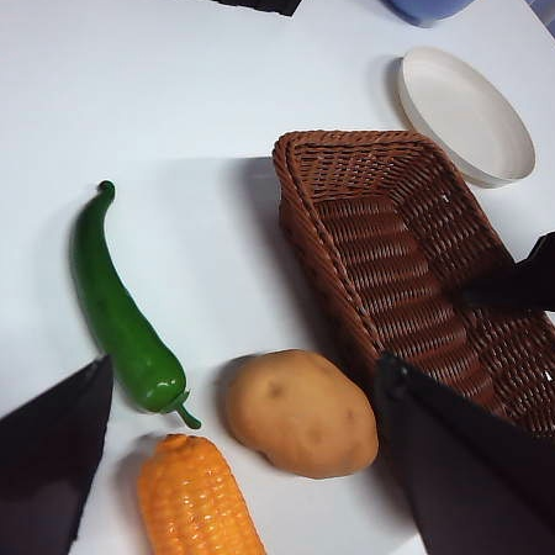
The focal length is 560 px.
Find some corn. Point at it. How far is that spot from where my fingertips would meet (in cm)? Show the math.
Where the fingertips would meet: at (244, 372), depth ≈ 13.3 cm
Corn: at (199, 506), depth ≈ 26.4 cm
Forward = object depth - fingertip depth = 26.4 - 13.3 = 13.1 cm
Right of the fingertips ≈ -2.1 cm
Down from the fingertips ≈ 8.9 cm
Total distance = sqrt(forward^2 + right^2 + down^2) = sqrt(13.1^2 + (-2.1)^2 + 8.9^2) = 16.0 cm
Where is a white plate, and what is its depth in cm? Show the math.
Location: (464, 111)
Edges: (402, 57), (525, 177)
Apparent size = sqrt((525 - 402)^2 + (177 - 57)^2) = 172 px
Actual size ≈ 19.2 cm
Distance from the camera = focal length * actual size / apparent size = 560 * 19.2 / 172 = 62.5 cm
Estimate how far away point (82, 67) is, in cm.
44.0
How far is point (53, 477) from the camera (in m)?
0.10
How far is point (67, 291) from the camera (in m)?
0.34
